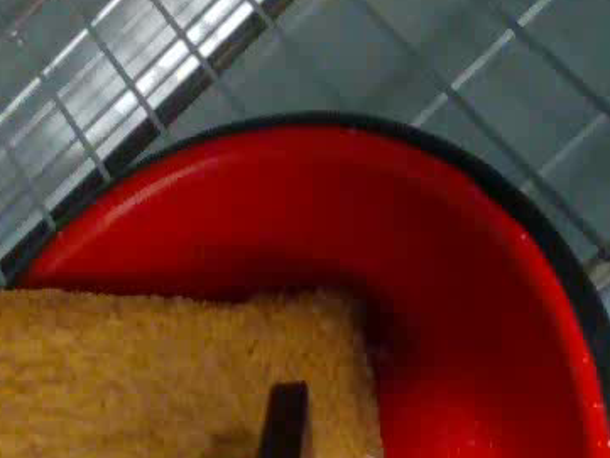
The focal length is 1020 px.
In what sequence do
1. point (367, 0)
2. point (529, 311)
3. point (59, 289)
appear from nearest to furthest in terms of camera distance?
point (529, 311) → point (59, 289) → point (367, 0)

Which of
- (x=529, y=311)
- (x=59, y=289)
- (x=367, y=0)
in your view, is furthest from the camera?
(x=367, y=0)

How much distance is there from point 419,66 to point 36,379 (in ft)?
0.565

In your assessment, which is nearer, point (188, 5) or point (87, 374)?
point (87, 374)

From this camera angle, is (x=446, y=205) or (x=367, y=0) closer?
(x=446, y=205)

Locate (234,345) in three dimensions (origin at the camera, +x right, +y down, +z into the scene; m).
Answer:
(-0.017, 0.028, 0.242)

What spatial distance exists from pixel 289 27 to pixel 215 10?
0.036m

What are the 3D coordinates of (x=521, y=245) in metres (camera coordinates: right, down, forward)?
(0.044, 0.003, 0.205)

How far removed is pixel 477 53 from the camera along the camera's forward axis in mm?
336

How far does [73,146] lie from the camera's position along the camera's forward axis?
0.415 metres

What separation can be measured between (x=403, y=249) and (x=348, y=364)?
31 millimetres

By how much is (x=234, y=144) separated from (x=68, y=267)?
5.2cm

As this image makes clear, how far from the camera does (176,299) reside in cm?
24.9

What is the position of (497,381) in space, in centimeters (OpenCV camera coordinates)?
(4.3, 3.4, 22.5)

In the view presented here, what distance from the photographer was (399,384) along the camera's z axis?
254 millimetres

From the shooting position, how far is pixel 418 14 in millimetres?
356

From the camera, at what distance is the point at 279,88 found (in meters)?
0.372

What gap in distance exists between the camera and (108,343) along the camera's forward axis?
239 mm

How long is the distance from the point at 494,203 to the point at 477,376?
45mm

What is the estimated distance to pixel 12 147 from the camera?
1.418ft

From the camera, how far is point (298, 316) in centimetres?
24.7

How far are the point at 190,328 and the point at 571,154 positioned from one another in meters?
0.131

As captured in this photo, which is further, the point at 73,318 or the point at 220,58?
the point at 220,58
